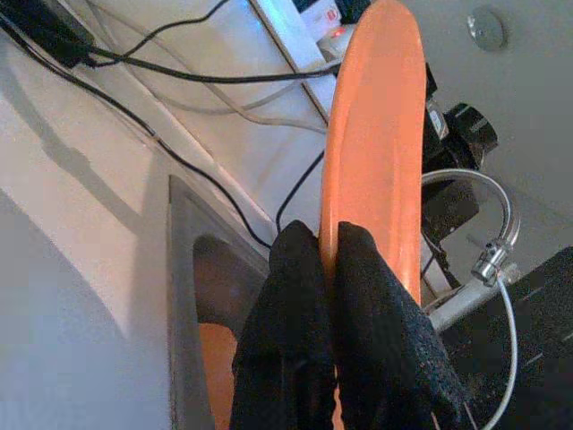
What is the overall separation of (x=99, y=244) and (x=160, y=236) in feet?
0.27

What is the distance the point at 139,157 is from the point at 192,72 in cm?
13.2

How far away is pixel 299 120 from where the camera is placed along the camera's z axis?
51.7cm

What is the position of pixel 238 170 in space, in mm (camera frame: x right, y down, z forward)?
(-75, -68, 542)

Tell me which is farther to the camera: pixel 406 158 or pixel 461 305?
pixel 461 305

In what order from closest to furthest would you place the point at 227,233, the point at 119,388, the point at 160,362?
the point at 119,388 < the point at 160,362 < the point at 227,233

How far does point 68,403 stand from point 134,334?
2.42 inches

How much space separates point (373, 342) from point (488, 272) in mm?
396

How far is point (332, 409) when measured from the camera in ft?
0.20

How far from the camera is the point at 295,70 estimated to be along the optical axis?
476mm

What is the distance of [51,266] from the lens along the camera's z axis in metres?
0.19

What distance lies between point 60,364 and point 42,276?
0.154 ft

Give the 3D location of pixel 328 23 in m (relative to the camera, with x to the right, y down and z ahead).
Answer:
(0.054, -0.266, 0.499)

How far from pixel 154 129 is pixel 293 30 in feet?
0.69

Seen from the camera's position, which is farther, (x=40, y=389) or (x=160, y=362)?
(x=160, y=362)

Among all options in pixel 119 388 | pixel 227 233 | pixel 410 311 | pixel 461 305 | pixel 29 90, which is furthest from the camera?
pixel 461 305

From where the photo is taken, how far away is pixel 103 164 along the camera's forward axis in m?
0.31

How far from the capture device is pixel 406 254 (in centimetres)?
23.0

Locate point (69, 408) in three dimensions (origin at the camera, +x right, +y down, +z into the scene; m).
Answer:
(-0.092, 0.080, 0.152)

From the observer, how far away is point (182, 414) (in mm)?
203

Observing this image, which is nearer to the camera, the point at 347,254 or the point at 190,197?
the point at 347,254

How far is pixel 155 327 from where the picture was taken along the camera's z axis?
0.23 metres

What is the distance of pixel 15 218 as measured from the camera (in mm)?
190
